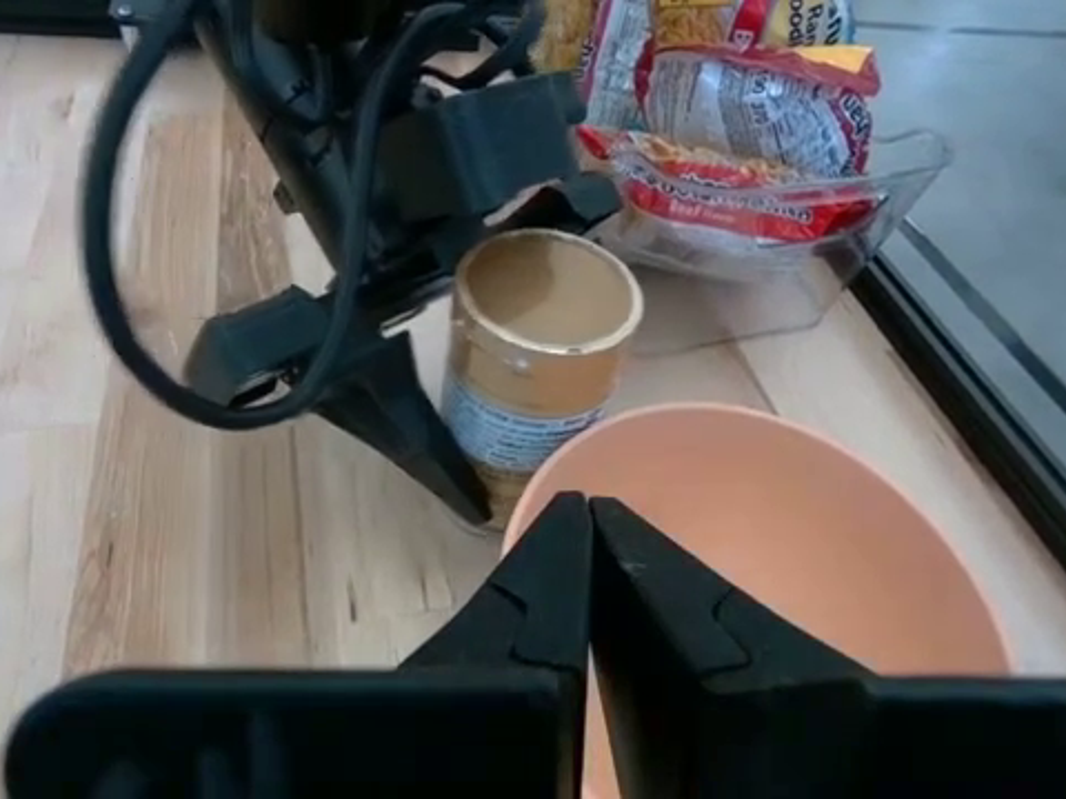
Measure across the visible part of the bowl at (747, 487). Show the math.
Real size ≈ 13.7 cm
Opposite edges: (553, 456), (980, 594)
Apparent size = √((980 − 553)² + (594 − 456)²) = 449 px
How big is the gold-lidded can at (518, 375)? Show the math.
Real size ≈ 8.9 cm
Opposite edges: (481, 476), (571, 235)
Apparent size = √((571 − 481)² + (476 − 235)²) = 257 px
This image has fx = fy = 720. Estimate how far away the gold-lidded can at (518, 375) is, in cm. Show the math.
Distance from the camera = focal length × real size / apparent size = 720 × 8.9 / 257 = 24.9 cm
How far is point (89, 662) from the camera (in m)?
0.237
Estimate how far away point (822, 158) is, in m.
0.341
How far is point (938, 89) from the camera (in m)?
2.982
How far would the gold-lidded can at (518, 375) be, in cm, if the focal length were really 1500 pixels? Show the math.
Distance from the camera = focal length × real size / apparent size = 1500 × 8.9 / 257 = 51.9 cm
